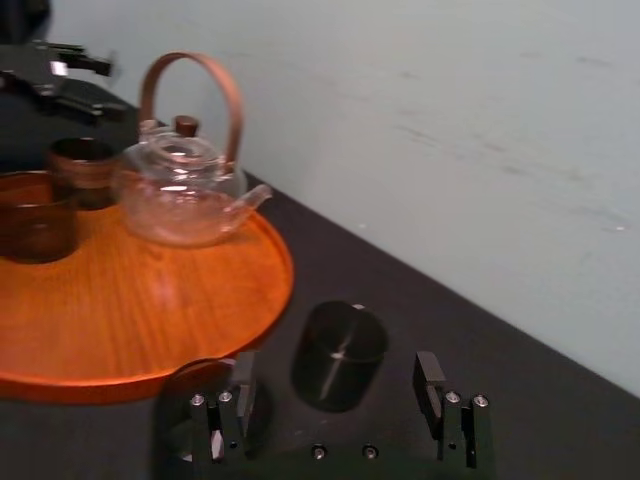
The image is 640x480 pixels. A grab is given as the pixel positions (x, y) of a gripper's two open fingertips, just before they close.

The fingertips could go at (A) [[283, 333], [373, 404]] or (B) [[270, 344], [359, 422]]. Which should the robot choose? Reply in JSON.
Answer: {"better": "A", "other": "slips"}

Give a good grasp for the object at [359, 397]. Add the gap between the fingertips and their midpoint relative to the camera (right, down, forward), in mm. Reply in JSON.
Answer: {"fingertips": [[289, 331], [388, 378]], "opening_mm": 86, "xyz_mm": [13, 86, 312]}

